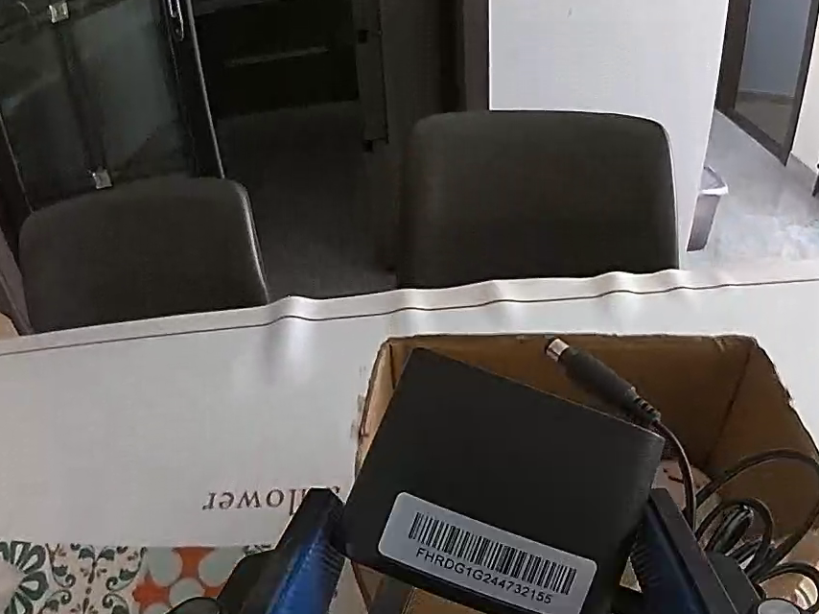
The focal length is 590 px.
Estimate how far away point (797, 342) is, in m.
0.58
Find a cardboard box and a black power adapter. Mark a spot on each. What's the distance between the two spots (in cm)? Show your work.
Cardboard box: pixel (713, 389), depth ≈ 37.0 cm
Black power adapter: pixel (495, 493), depth ≈ 10.2 cm
Gap in the image plane ≈ 14.9 cm
Depth gap = 37.0 - 10.2 = 26.8 cm
Straight-line distance = √(gap in the image plane² + depth gap²) = √(14.9² + 26.8²) = 30.7 cm
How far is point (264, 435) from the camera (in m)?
0.49
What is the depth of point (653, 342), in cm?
35.0
